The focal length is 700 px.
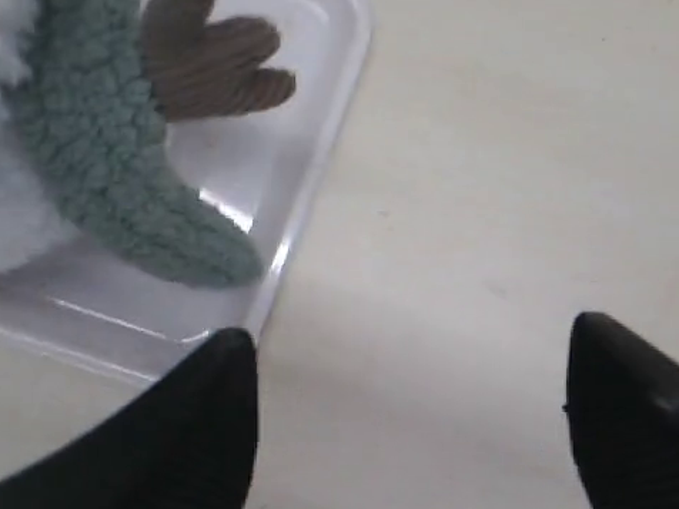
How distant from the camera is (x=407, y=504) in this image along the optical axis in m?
0.31

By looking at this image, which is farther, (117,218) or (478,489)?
(478,489)

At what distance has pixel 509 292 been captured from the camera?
1.048 feet

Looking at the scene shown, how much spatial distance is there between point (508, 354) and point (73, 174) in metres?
0.20

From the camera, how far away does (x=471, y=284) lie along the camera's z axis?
12.50 inches

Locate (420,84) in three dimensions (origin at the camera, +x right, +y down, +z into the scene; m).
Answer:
(0.037, -0.079, 0.322)

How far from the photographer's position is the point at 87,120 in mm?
184

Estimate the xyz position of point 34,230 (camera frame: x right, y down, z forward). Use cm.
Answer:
(-8.6, -0.7, 20.6)

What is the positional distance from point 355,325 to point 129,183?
139 millimetres

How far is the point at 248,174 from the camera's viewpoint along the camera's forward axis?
1.016ft

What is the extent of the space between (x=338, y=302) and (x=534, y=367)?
9.4cm

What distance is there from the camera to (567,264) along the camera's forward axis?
32.4cm

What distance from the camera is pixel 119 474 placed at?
75mm

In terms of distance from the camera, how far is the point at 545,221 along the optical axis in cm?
32.4

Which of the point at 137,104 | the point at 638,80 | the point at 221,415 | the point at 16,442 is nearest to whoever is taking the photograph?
the point at 221,415

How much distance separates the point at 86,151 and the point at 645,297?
0.26 m

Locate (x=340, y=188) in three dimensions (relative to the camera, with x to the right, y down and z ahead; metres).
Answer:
(0.000, -0.029, 0.314)

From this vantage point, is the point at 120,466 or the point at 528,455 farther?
the point at 528,455

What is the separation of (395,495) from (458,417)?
42 millimetres

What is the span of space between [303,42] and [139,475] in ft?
0.88

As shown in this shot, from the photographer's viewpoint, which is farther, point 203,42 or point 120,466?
point 203,42

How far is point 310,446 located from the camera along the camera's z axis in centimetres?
30.5

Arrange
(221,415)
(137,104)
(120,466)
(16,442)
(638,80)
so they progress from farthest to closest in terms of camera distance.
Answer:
(638,80) → (16,442) → (137,104) → (221,415) → (120,466)
